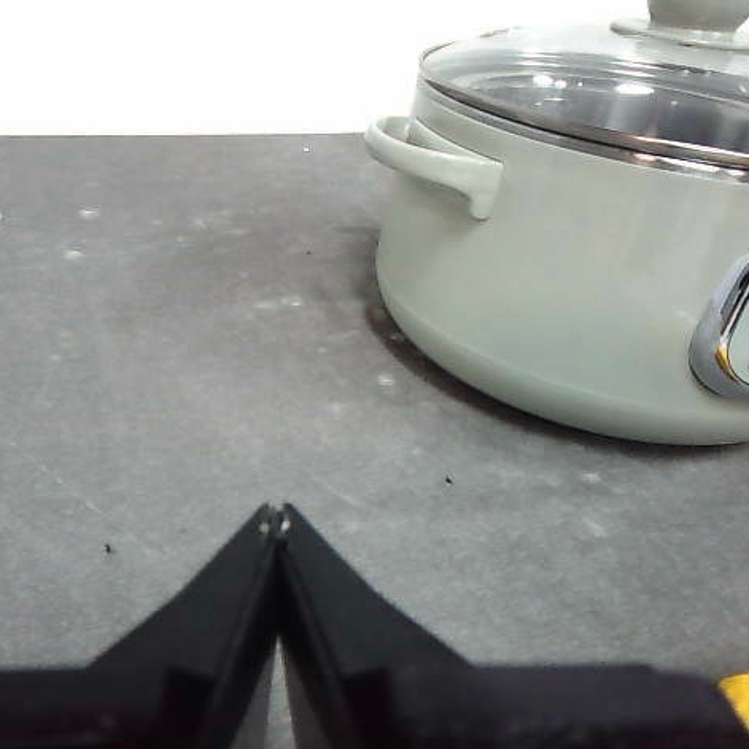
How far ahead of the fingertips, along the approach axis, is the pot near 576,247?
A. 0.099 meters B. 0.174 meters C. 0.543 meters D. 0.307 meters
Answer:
B. 0.174 meters
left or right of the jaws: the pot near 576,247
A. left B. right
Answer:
B. right
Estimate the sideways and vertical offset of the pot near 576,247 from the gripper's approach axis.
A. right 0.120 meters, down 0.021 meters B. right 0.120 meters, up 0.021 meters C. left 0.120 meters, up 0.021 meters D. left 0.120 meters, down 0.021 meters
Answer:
B. right 0.120 meters, up 0.021 meters
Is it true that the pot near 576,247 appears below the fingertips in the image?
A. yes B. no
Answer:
B. no
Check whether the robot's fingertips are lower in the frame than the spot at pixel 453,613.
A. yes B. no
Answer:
B. no
